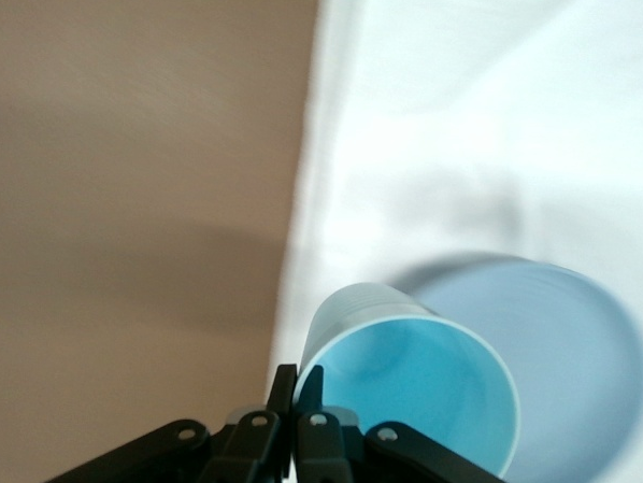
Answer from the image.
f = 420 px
farther one between the cup at 406,398 and the plate at 596,363: The plate.
